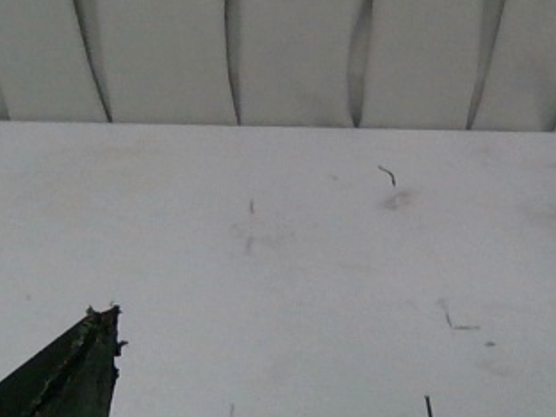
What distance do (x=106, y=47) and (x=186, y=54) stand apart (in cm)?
7.2

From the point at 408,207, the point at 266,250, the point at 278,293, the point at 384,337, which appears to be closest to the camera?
the point at 384,337

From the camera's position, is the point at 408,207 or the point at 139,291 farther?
the point at 408,207

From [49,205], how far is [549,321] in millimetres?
395

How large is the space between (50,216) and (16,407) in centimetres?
52.1

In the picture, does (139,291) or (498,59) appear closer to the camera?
(139,291)

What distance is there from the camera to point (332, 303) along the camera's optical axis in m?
0.489

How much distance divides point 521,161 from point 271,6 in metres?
0.269

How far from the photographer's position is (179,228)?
1.850 ft

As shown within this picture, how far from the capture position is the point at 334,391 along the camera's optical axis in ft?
1.397

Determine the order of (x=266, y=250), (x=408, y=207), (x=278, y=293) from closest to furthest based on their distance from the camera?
1. (x=278, y=293)
2. (x=266, y=250)
3. (x=408, y=207)

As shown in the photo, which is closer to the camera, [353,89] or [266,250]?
[266,250]

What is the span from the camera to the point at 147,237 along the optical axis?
554 mm

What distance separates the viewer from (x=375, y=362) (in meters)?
0.444

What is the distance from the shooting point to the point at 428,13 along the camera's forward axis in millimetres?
598

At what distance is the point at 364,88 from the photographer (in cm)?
66.1

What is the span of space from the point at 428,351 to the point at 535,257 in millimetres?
137

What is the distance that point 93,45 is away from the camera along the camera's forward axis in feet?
2.137

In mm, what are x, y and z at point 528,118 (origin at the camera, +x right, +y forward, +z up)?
(246, 676, 88)

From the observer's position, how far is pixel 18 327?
47.6 cm

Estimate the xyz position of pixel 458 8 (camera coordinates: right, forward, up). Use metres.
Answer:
(0.156, 0.594, 0.173)

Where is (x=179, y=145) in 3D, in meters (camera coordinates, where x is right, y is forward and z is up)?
(-0.091, 0.670, 0.059)

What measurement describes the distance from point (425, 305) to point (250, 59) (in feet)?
0.933
